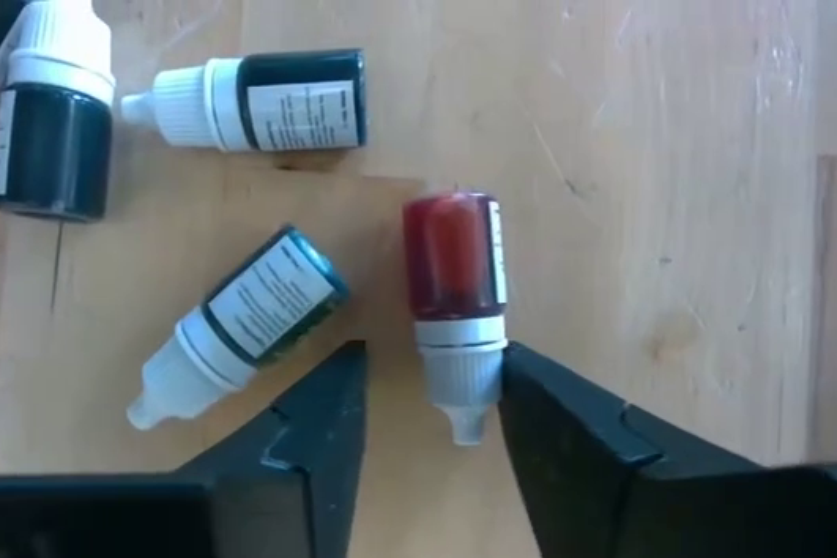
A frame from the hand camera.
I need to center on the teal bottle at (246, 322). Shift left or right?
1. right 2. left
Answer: 2
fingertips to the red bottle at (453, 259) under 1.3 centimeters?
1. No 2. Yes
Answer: 1
